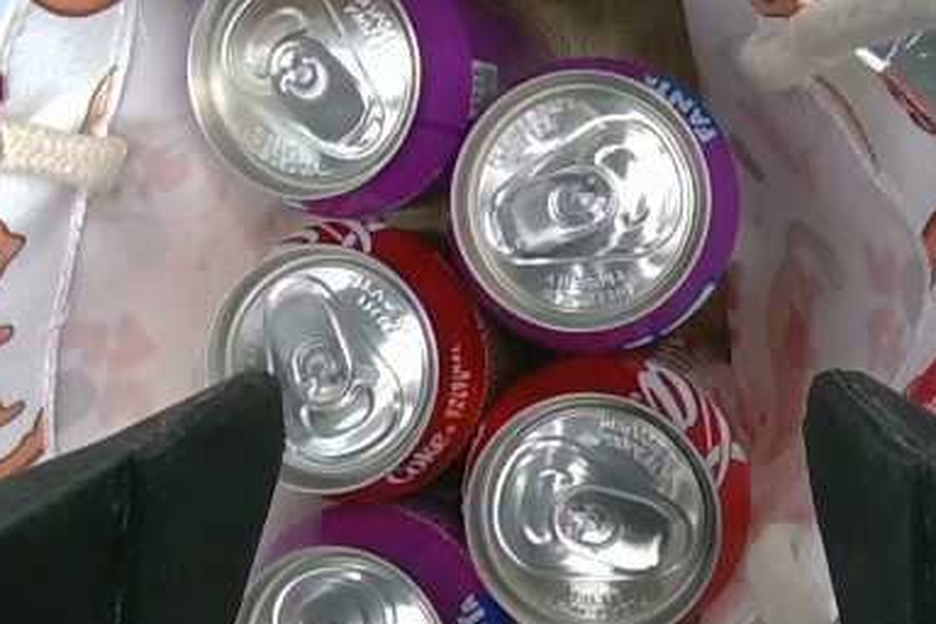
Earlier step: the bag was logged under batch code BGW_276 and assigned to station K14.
How far are you from the red can at (x=600, y=500)? Measure from the fingertips. Measure in inches. Number only.
2.3
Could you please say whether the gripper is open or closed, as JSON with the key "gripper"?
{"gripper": "open"}
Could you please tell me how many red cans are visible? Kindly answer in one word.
Two
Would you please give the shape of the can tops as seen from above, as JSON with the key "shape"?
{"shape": "round"}
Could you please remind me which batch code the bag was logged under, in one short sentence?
The bag was logged under batch code BGW_276.
